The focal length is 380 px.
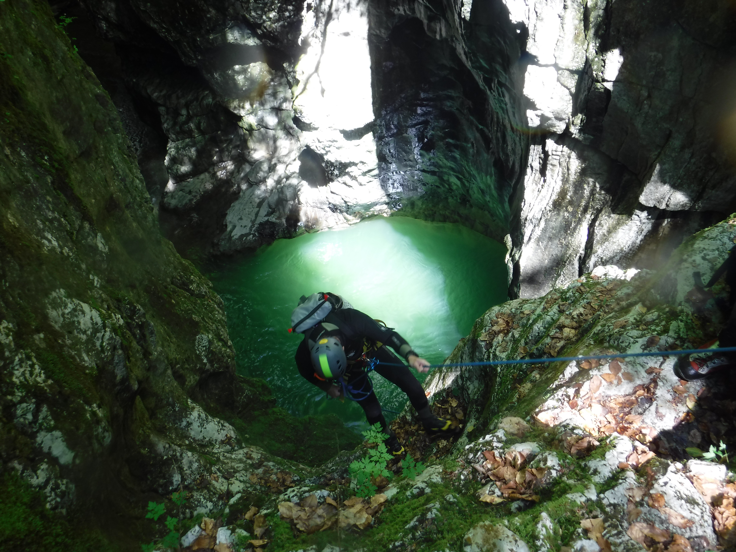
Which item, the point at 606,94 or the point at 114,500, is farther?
the point at 606,94

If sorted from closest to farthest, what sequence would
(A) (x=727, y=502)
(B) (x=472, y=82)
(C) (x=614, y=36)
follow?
(A) (x=727, y=502) → (C) (x=614, y=36) → (B) (x=472, y=82)

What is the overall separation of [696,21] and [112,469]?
6.60 m

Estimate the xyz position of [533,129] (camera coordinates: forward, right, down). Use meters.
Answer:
(5.94, 2.57, -2.28)

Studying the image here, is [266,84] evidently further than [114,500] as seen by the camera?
Yes

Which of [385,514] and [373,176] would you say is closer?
[385,514]

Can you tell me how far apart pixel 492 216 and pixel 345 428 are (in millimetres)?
6290

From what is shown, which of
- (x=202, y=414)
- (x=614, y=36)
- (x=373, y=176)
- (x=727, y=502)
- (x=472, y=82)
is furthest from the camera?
(x=373, y=176)

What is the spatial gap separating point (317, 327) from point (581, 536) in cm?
249

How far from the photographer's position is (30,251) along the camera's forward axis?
2.24m

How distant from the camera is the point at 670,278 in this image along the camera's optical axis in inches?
113

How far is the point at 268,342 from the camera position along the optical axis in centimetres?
761

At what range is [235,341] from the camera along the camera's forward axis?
7.65 metres

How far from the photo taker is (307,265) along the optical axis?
9.84m

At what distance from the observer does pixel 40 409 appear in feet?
6.38

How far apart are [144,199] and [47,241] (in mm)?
1879

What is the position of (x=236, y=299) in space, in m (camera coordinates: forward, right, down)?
(8.77, -3.02, 0.54)

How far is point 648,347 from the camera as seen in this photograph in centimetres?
257

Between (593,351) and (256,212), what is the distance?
8904 mm

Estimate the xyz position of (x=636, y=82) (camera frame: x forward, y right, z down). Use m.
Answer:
(4.66, 3.28, -2.36)

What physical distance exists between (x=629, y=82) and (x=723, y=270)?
333cm

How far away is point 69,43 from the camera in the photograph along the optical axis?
338 cm

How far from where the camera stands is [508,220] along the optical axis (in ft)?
27.7
